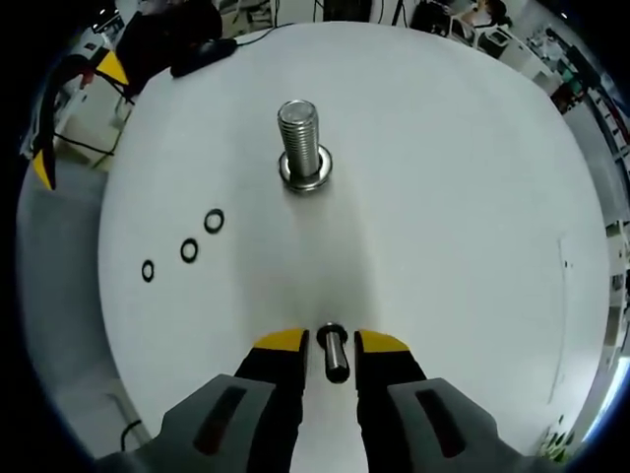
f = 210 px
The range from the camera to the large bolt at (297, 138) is 89 mm.
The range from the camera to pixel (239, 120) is 157 mm.
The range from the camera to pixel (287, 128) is 83 mm.
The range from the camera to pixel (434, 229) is 139 mm.
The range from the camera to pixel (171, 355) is 118 mm.
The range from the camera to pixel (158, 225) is 139 mm.
